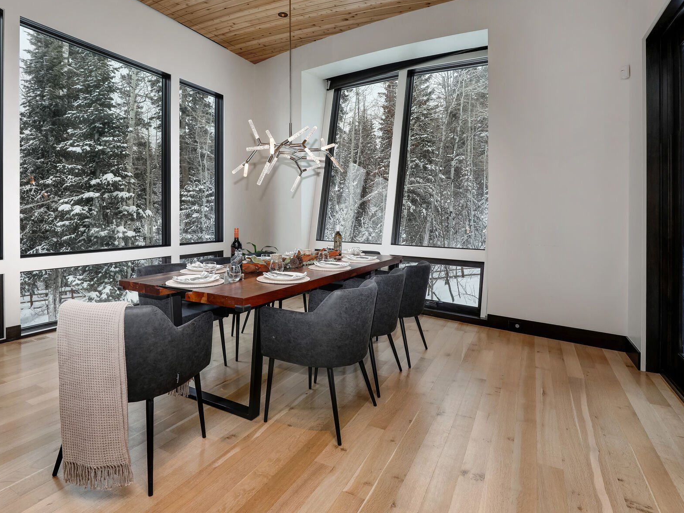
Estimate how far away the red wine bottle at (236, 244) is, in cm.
275.4
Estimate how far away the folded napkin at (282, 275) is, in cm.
256.8
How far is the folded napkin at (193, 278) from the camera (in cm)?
238.7
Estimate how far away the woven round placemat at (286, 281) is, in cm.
250.2
